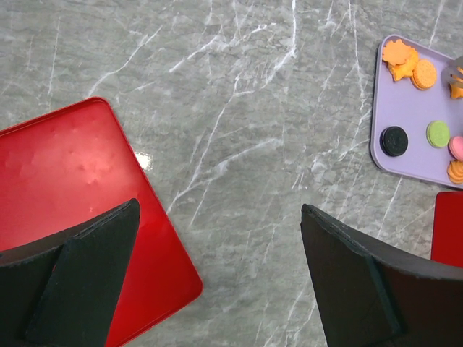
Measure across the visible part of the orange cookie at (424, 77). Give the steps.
Real size ≈ 4.9 cm
Edge pixels: (424, 59), (424, 89)
Apparent size = 89 − 59 = 30 px
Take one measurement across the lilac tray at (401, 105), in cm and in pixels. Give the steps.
Real size ≈ 21.8 cm
Edge pixels: (415, 177), (424, 46)
Apparent size = √((424 − 415)² + (177 − 46)²) = 131 px
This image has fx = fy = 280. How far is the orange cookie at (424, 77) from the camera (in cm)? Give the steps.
Depth = focal length × real size / apparent size = 280 × 4.9 / 30 = 45.7 cm
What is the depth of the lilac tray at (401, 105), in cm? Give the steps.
Depth = focal length × real size / apparent size = 280 × 21.8 / 131 = 46.6 cm
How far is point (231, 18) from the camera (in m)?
0.369
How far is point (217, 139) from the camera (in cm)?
35.0
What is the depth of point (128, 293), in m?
0.302
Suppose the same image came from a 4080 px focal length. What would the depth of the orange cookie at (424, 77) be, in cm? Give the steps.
Depth = focal length × real size / apparent size = 4080 × 4.9 / 30 = 666.4 cm
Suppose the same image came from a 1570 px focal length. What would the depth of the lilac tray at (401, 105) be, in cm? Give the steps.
Depth = focal length × real size / apparent size = 1570 × 21.8 / 131 = 261.3 cm
